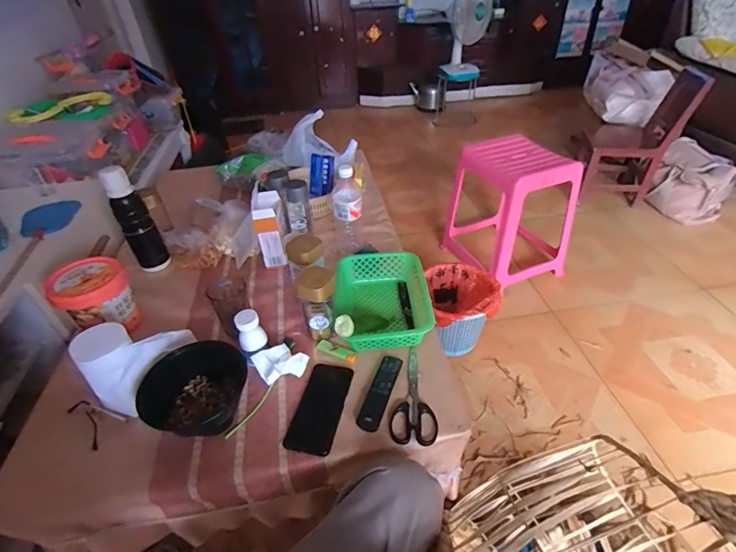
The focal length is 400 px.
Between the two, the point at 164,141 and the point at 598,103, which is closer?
the point at 164,141

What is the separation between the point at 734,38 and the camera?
183.7cm

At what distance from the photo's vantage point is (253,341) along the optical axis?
71.8 cm

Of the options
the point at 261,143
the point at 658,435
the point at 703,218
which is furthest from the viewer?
the point at 261,143

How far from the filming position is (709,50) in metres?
1.78

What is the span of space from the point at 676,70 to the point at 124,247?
2290mm

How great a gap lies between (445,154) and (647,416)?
1810mm

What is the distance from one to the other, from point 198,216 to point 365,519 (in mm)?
961

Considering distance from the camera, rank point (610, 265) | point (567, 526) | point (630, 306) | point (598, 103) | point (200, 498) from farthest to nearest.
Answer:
point (598, 103), point (610, 265), point (630, 306), point (567, 526), point (200, 498)

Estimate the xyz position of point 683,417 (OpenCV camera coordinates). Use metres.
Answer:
(0.859, 0.386, 1.085)

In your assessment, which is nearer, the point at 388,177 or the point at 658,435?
the point at 658,435

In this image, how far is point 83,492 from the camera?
0.58 meters

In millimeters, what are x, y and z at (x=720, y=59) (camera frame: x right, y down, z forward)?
(1529, -941, 1727)

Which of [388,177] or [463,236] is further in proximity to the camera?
[388,177]

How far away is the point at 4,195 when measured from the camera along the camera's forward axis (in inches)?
43.53

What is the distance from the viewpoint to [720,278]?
57.92 inches

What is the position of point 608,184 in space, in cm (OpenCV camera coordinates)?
(116.5, -44.5, 192.8)

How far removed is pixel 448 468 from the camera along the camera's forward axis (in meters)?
0.67

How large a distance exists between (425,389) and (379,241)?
451 millimetres

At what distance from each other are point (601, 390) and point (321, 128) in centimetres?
222.5

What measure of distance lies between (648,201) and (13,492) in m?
2.25

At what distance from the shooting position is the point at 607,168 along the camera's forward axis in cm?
195.3

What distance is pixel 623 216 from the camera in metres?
1.75
